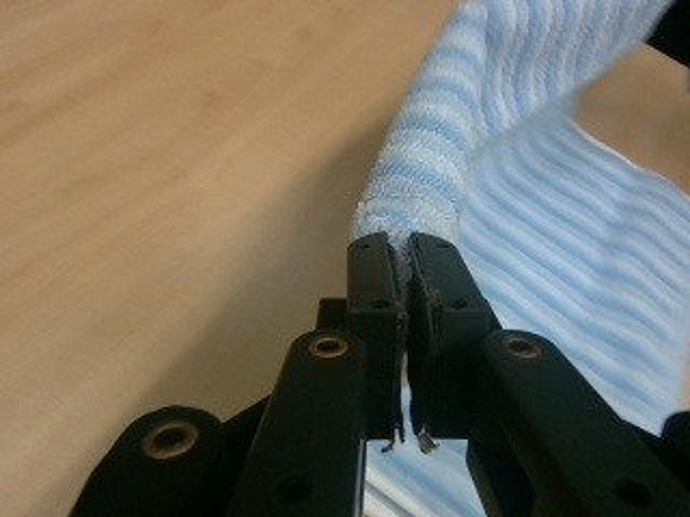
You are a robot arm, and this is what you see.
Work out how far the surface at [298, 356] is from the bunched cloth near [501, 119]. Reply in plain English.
~7.5 inches

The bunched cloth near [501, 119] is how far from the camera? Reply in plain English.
The bunched cloth near [501, 119] sits about 8.7 inches away.

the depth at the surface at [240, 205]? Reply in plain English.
Around 9.4 inches.

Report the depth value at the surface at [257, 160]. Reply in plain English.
Somewhere near 10.0 inches.

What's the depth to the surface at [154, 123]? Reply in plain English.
I'd estimate 9.9 inches.

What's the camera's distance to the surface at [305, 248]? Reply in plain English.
I'd say 9.2 inches.

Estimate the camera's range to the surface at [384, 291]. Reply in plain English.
3.5 inches, roughly.

